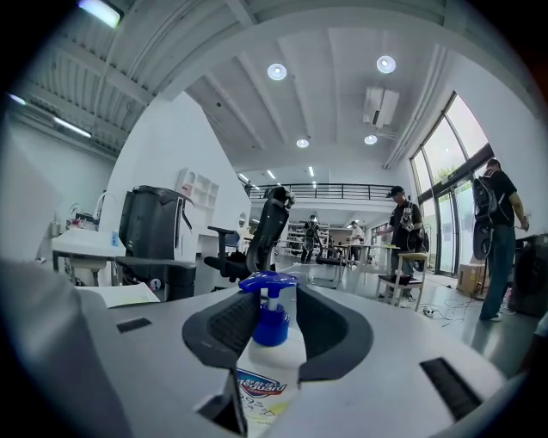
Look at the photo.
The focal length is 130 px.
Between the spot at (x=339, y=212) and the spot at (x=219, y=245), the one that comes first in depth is the spot at (x=219, y=245).
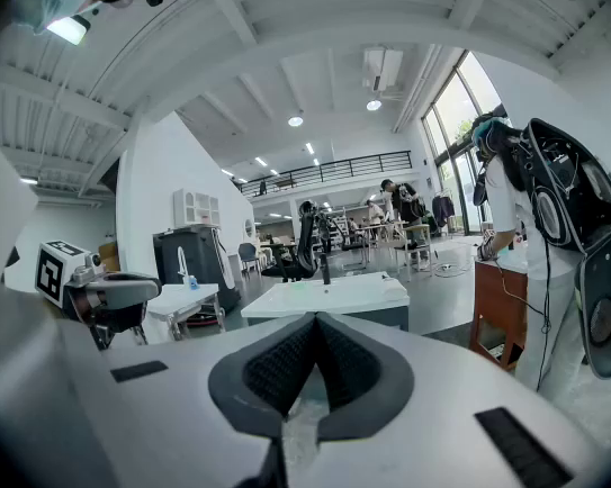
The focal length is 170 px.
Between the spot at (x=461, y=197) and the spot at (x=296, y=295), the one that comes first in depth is the spot at (x=296, y=295).
